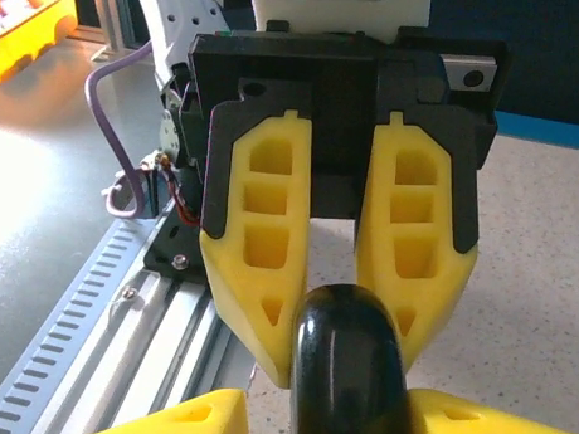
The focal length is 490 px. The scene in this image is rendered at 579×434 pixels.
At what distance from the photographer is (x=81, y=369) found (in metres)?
0.370

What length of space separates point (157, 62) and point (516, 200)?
1.319ft

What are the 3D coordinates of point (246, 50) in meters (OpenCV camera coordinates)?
(-0.012, -0.046, 0.138)

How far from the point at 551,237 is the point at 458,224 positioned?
454 mm

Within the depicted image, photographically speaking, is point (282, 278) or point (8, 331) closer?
point (282, 278)

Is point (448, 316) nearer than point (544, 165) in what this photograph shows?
Yes

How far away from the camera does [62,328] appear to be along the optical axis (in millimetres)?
395

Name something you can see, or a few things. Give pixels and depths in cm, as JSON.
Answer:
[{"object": "orange bowl", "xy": [9, 57], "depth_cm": 64.9}]

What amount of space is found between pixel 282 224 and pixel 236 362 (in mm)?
294

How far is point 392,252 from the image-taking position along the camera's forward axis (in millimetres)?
114

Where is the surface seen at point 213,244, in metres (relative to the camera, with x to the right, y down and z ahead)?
(-0.017, 0.006, 0.115)

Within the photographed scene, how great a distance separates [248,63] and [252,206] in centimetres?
4.3

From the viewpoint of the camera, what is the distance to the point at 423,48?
0.147 metres

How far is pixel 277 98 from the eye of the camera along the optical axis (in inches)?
5.17

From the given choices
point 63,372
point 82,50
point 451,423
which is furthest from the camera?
point 82,50

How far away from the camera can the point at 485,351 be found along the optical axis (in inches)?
15.61

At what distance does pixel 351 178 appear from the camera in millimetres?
168

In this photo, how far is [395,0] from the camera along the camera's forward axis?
142mm
